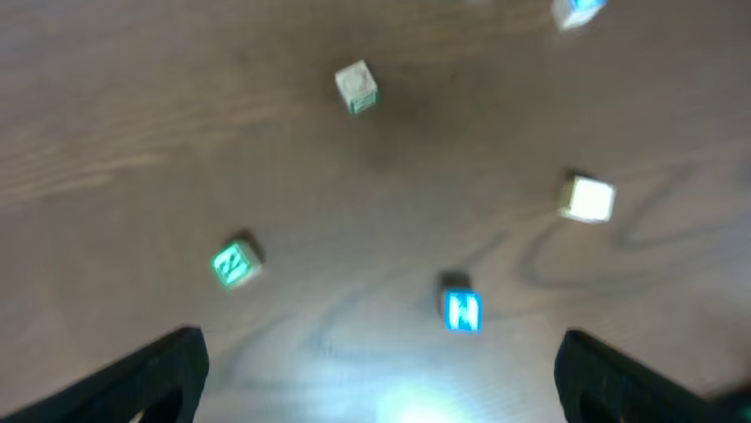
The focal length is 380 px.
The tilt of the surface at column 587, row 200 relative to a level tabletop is 1°.
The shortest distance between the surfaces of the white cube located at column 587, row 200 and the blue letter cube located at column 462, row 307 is 11.1 centimeters.
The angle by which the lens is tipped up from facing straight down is 6°.
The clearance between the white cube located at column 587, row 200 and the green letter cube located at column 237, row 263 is 28.0 centimeters.
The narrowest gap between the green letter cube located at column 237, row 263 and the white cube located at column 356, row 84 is 15.6 centimeters.
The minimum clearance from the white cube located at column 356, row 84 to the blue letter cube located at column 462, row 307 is 18.4 centimeters.
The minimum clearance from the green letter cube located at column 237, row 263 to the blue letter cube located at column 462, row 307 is 16.5 centimeters.
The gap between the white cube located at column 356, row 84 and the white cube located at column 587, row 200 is 19.3 centimeters.
